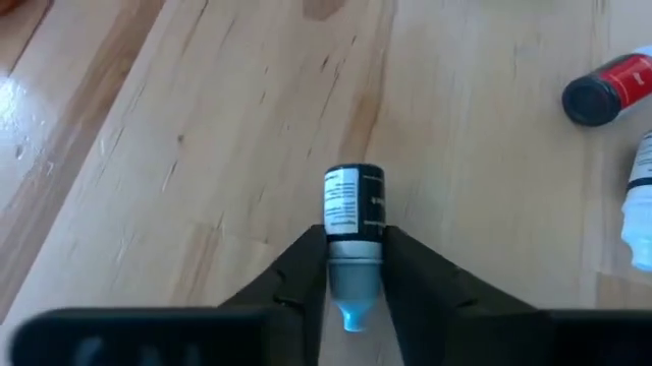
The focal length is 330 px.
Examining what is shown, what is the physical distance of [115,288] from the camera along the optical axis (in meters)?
0.112

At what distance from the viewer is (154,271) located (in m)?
0.114

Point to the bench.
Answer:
(205, 153)

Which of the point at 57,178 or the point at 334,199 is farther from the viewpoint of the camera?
the point at 57,178

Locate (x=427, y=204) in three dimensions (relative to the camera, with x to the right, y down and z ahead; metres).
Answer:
(0.036, 0.007, 0.120)

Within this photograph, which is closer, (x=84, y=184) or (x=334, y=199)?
(x=334, y=199)

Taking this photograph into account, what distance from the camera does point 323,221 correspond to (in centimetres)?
11.9

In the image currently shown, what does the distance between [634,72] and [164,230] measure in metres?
0.175

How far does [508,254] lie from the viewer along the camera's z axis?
11.5 cm

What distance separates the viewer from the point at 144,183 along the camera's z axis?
0.405 feet

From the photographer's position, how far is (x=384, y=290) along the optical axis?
99mm

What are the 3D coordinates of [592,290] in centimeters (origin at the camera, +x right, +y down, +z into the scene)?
(9.1, 3.6, 11.2)

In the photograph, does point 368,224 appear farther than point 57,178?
No

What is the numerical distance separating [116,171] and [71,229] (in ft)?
0.084

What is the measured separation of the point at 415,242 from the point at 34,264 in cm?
13.2

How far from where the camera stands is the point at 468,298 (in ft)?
0.202

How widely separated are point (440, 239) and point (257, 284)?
0.074 m

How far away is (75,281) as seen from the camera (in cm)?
11.3
